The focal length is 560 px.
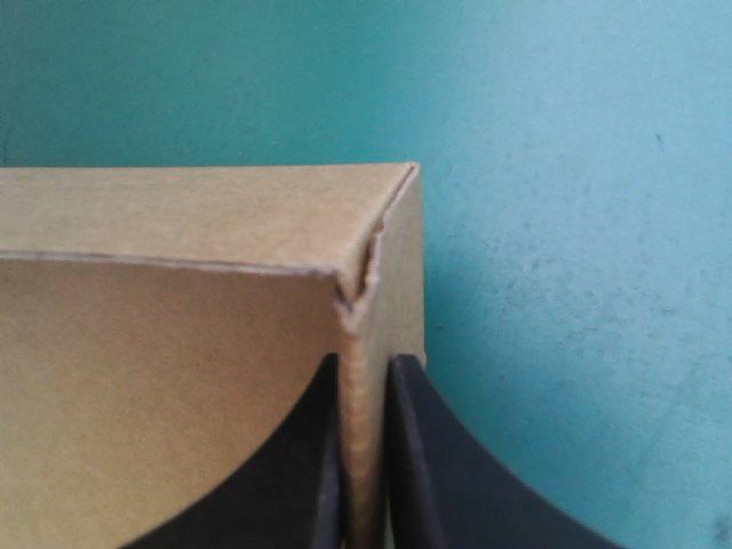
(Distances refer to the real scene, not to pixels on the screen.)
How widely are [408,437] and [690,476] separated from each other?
0.537ft

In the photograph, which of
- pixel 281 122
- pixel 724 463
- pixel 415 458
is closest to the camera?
pixel 415 458

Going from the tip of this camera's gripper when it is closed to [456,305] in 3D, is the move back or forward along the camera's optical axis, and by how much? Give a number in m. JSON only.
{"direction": "forward", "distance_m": 0.111}

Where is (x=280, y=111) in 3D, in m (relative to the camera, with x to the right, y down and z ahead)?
(-0.041, -0.066, 0.274)

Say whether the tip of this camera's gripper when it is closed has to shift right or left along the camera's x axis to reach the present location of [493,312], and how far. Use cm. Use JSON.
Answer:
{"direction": "right", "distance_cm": 5.1}

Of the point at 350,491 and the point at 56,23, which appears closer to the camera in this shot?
the point at 350,491

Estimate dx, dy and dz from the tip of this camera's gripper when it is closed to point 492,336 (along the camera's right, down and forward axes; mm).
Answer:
(50, 4, 105)

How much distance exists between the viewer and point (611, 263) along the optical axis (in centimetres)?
21.9

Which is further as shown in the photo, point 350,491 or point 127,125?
point 127,125

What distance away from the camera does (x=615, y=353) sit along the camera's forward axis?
0.700 feet

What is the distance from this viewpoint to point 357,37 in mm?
269

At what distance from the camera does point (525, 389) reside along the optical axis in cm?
22.0

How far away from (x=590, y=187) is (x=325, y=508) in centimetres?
19.3

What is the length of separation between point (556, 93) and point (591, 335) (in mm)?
100

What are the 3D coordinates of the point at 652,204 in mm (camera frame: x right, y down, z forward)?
(110, -17, 219)

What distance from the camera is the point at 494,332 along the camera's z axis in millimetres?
227

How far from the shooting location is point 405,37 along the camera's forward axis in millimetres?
261

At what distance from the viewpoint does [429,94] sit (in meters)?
0.25

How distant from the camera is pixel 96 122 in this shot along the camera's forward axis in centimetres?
30.5

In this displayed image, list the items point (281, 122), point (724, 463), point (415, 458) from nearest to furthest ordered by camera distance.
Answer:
point (415, 458) < point (724, 463) < point (281, 122)

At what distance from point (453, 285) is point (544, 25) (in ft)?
0.39

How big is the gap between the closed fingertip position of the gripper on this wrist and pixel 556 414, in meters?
0.12

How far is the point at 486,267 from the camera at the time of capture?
233 mm

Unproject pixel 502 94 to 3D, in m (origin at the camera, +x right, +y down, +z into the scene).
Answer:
(0.059, -0.066, 0.244)

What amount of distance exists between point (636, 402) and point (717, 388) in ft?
0.09

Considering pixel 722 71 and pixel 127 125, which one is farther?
pixel 127 125

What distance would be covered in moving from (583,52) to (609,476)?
0.17 m
